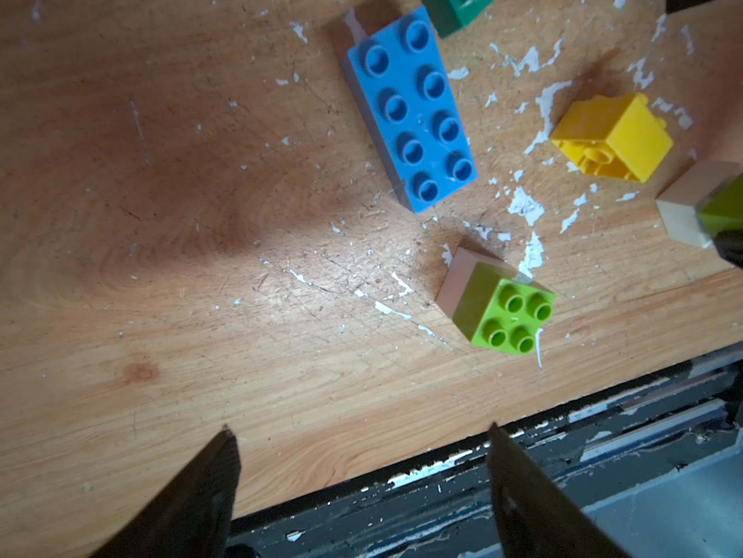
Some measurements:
1. How far must I translate sideways so my jaws align with the long blue eight-stud plastic brick at (395, 71)? Answer in mm. Leave out the unit. Positive means right.
+13
2. remaining fingertip advance to the long blue eight-stud plastic brick at (395, 71)? Answer in mm. Leave out the unit.
71
3. In the hand cam, gripper up or down to aim squarely at the long blue eight-stud plastic brick at (395, 71)?
up
